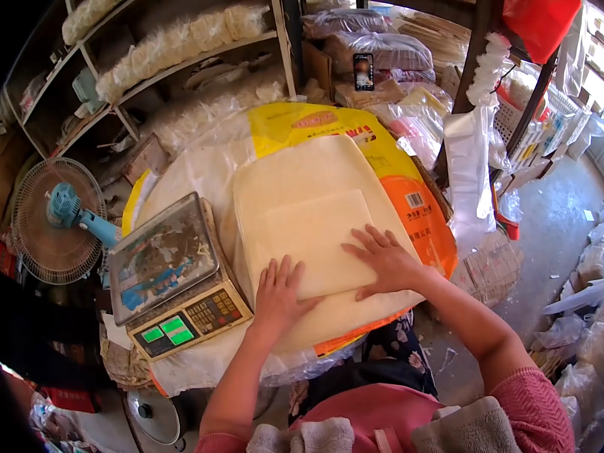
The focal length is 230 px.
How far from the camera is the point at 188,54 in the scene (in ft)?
1.819

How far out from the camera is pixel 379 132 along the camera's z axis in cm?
65.6

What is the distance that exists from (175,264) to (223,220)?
0.191 metres

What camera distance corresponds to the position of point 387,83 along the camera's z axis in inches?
30.08

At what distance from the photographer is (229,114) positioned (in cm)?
82.1

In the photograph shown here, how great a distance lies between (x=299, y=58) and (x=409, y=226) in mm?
1067

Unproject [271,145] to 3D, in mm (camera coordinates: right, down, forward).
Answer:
(-99, -253, 695)

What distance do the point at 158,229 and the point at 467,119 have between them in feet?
2.335

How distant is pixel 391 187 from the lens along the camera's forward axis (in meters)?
0.545

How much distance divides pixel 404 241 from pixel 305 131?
18.93 inches

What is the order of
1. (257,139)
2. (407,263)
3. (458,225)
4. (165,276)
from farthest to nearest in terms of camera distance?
1. (257,139)
2. (165,276)
3. (458,225)
4. (407,263)

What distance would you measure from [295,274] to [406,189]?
34.7 centimetres

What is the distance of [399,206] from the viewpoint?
52.2cm

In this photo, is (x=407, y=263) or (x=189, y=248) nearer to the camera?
(x=407, y=263)

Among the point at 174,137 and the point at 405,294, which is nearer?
the point at 405,294

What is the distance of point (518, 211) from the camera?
1011 mm

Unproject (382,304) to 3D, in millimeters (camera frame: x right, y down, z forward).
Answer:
(145, 143, 391)

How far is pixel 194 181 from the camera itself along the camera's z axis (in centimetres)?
68.7

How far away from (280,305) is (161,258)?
315 mm

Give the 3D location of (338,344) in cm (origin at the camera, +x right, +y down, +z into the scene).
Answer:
(7.0, 24.3, 43.2)

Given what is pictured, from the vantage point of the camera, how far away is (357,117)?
28.10 inches

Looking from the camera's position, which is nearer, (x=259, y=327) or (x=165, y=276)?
(x=259, y=327)

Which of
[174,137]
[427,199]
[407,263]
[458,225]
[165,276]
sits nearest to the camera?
[407,263]
